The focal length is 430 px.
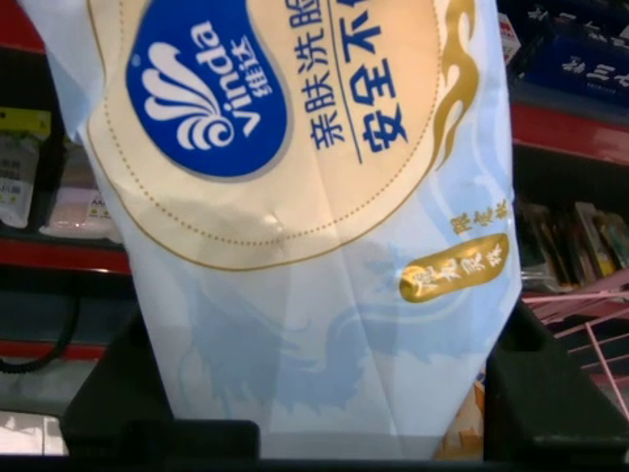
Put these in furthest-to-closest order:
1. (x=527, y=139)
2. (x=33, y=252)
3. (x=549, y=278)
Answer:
(x=549, y=278) > (x=33, y=252) > (x=527, y=139)

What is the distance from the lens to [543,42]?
1.489ft

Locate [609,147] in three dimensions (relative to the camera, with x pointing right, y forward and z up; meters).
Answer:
(0.325, 0.497, 0.098)

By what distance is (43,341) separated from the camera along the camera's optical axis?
3.048ft

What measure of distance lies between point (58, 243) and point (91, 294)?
1.340 ft

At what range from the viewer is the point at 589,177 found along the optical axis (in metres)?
1.039

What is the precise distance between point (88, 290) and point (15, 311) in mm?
161

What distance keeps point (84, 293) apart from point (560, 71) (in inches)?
39.89

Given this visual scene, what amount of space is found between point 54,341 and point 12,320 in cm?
10.7

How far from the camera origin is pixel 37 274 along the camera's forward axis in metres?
0.973

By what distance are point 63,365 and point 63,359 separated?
13 millimetres

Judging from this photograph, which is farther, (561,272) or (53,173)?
(561,272)

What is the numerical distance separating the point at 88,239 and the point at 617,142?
715 millimetres

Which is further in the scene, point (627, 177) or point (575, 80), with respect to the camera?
point (627, 177)

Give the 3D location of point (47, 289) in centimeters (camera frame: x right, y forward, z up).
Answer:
(-63.4, 97.2, -12.7)

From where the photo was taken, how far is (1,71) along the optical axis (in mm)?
657

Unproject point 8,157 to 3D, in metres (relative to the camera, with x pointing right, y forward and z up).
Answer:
(-0.495, 0.657, 0.126)

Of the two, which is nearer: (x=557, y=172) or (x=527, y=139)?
(x=527, y=139)

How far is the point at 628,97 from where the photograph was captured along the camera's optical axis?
0.501m

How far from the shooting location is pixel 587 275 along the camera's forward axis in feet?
3.068

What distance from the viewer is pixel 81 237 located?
0.647m

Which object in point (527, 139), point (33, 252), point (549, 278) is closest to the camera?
point (527, 139)

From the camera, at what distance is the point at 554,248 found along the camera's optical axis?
3.137 ft
